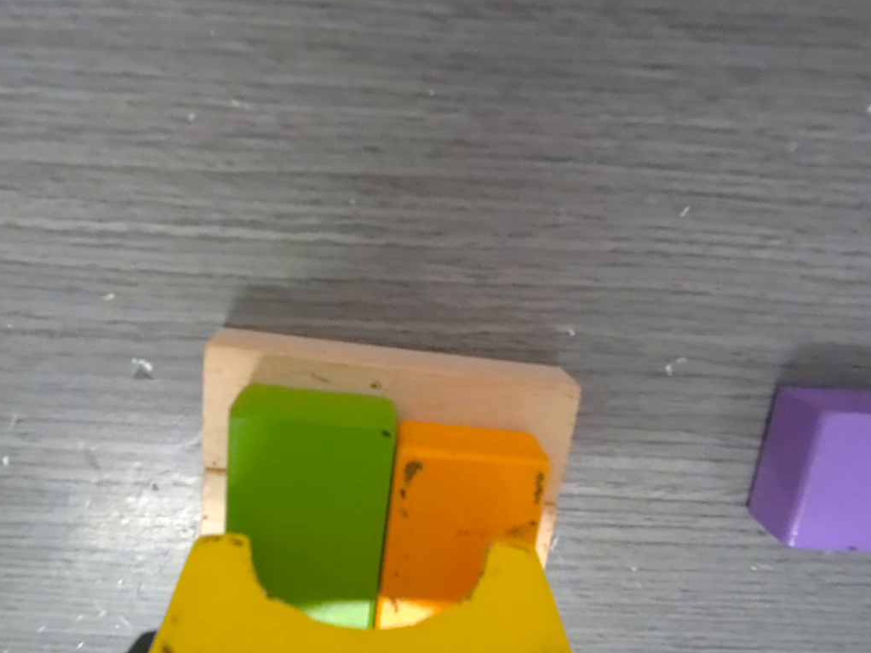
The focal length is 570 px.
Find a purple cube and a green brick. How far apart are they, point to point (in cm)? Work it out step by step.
Purple cube: at (856, 447), depth ~ 11.8 cm
Green brick: at (311, 443), depth ~ 10.0 cm
Offset across the image ~ 11.0 cm
Depth offset = 11.8 - 10.0 = 1.8 cm
Straight-line distance = sqrt(offset across the image**2 + depth offset**2) = sqrt(11.0**2 + 1.8**2) = 11.1 cm
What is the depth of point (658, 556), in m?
0.141
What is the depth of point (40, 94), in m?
0.111
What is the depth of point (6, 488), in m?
0.134
